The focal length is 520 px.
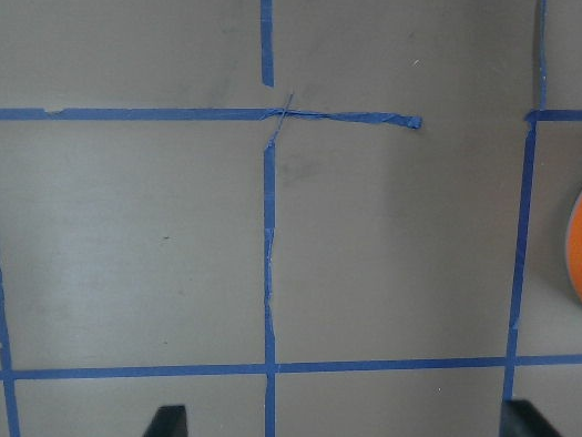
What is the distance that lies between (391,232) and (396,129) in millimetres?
94

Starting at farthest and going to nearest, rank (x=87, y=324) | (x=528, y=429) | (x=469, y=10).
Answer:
(x=87, y=324) > (x=469, y=10) > (x=528, y=429)

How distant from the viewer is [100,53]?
0.44 m

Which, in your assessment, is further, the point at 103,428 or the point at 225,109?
the point at 103,428

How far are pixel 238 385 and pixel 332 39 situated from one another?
328 millimetres

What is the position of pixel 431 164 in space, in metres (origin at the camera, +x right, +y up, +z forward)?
(0.128, 0.049, 0.465)

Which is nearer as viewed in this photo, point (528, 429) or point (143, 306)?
point (528, 429)

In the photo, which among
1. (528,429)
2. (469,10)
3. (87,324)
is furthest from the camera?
(87,324)

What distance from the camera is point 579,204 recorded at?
0.46 metres

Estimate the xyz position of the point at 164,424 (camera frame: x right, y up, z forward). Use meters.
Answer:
(-0.033, -0.053, 0.133)

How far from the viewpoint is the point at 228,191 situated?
1.511ft

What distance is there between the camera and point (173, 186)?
0.46m

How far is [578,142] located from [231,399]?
1.326 ft

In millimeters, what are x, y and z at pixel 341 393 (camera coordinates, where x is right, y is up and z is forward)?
(50, -170, 497)

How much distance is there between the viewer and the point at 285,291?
1.568 feet

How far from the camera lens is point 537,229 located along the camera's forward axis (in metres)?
0.48

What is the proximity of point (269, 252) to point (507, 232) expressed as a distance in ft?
0.73

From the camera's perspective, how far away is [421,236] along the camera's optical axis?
18.71 inches

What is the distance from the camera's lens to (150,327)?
1.566 feet

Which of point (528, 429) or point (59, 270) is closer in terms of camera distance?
point (528, 429)

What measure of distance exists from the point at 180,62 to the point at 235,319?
234 mm

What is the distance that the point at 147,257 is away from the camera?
46.7cm

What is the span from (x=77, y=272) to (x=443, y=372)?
35.9 cm
